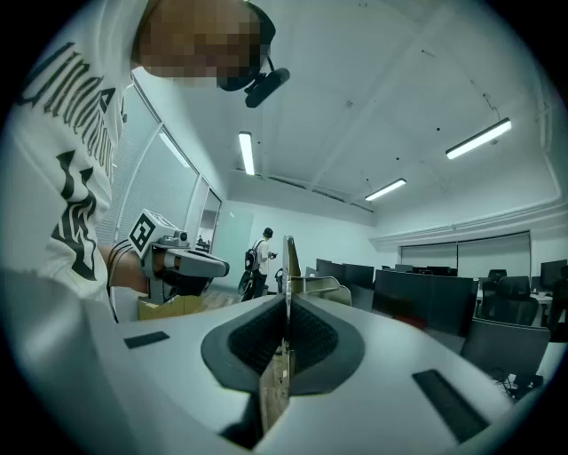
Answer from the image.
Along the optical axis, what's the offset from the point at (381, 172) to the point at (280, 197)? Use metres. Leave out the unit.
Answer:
1.10
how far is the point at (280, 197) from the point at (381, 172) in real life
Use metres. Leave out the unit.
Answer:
2.87
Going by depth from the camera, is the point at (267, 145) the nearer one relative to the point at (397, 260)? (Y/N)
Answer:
Y
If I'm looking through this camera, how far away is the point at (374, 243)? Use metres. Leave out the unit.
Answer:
4.25
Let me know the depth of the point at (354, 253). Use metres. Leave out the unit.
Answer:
4.00
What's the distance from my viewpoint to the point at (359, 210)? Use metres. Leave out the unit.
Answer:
4.48
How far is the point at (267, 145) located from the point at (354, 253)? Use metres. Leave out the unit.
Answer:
3.97
